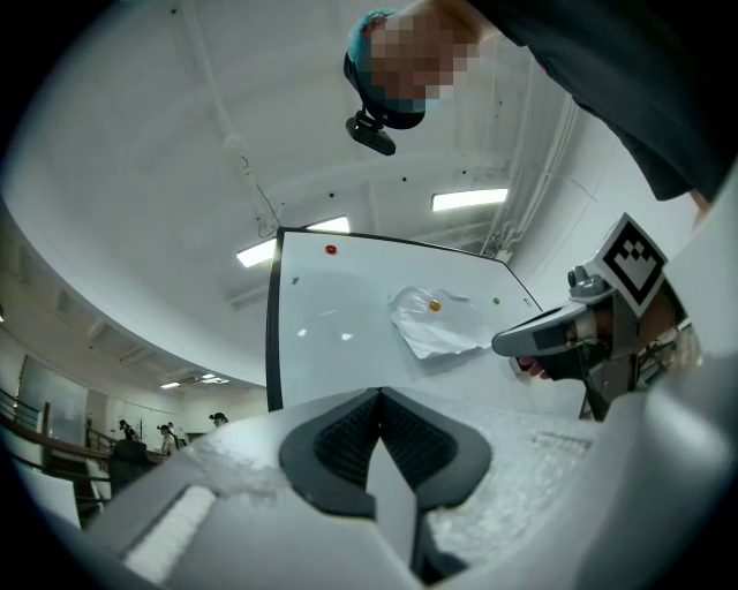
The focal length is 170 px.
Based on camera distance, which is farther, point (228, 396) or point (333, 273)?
point (228, 396)

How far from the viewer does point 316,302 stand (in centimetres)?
33.2

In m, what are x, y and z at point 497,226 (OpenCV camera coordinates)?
(2.246, -1.329, 2.662)

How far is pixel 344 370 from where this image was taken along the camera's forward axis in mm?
265

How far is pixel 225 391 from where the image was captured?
10.192 feet

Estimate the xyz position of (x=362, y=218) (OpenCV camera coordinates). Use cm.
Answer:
(-18.5, -123.7, 251.9)

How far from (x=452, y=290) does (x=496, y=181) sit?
3.52 m

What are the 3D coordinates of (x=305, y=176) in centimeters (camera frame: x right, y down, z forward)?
(-87.7, -153.9, 184.0)

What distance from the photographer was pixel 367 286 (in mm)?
406

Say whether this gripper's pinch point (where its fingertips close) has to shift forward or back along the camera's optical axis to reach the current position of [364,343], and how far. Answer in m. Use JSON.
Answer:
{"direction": "forward", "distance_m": 0.198}

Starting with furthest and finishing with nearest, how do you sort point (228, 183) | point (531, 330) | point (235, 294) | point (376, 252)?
1. point (235, 294)
2. point (228, 183)
3. point (376, 252)
4. point (531, 330)

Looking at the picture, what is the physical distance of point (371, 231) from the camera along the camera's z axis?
2743 mm

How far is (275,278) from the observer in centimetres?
33.5

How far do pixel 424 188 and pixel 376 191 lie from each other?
78.5 cm

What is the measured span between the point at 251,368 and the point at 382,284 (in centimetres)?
362.7

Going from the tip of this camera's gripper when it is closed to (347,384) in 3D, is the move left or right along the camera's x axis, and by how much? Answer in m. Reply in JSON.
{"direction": "left", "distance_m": 0.050}

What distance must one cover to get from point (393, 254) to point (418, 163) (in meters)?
2.40

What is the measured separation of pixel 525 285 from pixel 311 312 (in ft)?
15.23

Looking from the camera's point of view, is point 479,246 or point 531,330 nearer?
point 531,330

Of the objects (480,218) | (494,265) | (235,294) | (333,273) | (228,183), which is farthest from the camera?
(480,218)

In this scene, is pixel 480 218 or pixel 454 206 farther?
pixel 480 218

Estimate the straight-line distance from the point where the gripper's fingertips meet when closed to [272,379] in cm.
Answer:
20.2

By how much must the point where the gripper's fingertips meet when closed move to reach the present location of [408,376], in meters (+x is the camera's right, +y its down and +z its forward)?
(0.053, 0.086, 0.183)

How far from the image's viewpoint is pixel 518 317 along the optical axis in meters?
0.58

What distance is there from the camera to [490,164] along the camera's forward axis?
2198 millimetres

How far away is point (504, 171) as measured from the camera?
2305mm

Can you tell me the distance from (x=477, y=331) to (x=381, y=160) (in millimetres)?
2442
